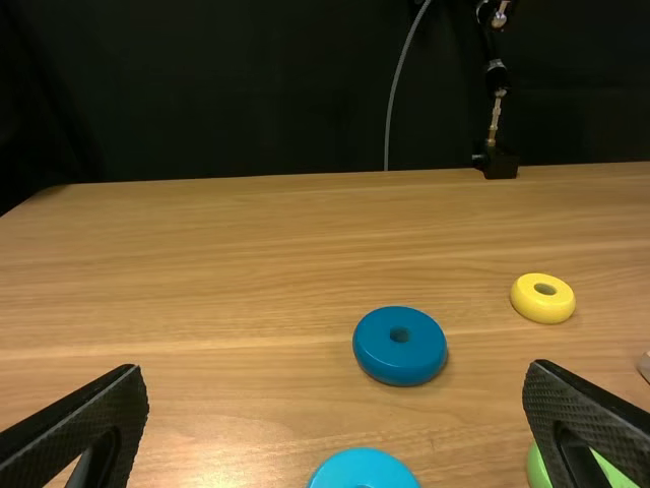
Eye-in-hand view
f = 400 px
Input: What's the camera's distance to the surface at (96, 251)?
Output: I'd say 430 mm.
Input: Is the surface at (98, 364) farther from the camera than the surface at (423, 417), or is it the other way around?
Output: I think the surface at (98, 364).
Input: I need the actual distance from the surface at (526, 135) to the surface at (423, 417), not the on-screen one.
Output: It's about 610 mm.
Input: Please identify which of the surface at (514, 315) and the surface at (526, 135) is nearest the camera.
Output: Closer: the surface at (514, 315)
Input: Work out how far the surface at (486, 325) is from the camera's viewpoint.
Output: Depth: 317 mm.
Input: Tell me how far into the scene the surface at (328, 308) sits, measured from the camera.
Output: Its depth is about 340 mm.
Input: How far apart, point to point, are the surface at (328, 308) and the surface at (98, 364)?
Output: ~181 mm
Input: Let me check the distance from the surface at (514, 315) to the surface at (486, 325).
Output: My estimate is 29 mm.
